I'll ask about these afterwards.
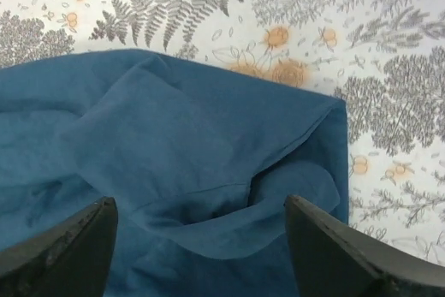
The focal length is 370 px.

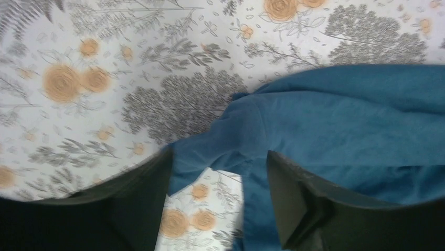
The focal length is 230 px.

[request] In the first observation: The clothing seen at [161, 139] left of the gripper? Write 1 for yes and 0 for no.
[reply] 1
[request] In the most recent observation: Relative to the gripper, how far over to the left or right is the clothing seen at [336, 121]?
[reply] Best guess: 13.8 cm to the right.
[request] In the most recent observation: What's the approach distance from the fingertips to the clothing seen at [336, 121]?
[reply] About 9.8 cm, forward only.
